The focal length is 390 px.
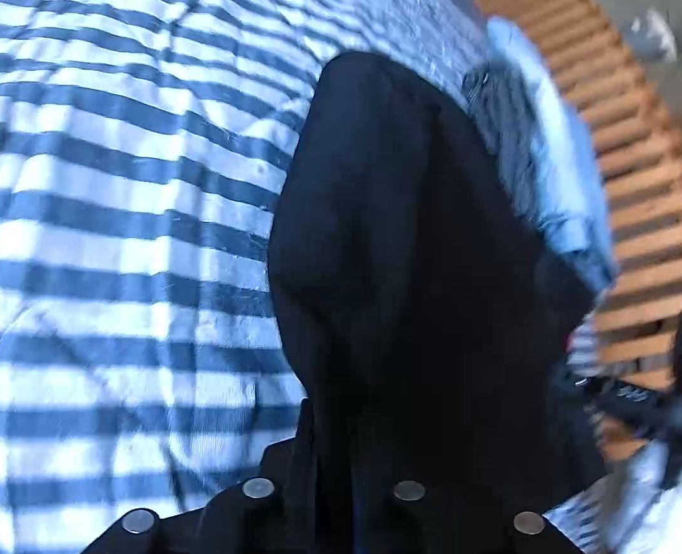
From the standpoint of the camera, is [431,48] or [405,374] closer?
[405,374]

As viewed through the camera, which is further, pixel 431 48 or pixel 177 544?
pixel 431 48

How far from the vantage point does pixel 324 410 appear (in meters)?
0.099

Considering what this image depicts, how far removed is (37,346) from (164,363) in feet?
0.147

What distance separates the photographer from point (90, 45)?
0.124 meters

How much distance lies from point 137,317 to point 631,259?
0.732 meters

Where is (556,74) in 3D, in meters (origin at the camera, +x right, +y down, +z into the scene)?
(0.485, -0.464, 0.698)

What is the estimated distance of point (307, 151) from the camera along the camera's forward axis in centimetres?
15.5

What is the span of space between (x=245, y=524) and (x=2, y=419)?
0.282 ft

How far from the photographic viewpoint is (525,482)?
0.218m

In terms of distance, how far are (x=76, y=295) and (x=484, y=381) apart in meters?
0.203

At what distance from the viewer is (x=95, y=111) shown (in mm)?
123

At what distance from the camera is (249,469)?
13.0 cm

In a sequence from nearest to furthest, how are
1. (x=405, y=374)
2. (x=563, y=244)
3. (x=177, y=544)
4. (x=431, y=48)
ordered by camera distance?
(x=177, y=544) < (x=405, y=374) < (x=563, y=244) < (x=431, y=48)

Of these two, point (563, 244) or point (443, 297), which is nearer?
point (443, 297)

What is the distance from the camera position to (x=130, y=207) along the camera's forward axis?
0.128 m

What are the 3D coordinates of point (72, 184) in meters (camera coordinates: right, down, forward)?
(-0.095, -0.035, 0.113)

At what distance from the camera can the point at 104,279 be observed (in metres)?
0.113

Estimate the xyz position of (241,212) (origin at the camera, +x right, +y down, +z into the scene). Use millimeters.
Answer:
(-41, -27, 157)

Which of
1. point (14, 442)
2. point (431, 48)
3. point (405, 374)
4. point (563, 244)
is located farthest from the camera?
point (431, 48)

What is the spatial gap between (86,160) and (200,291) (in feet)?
0.222

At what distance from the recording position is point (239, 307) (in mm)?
145
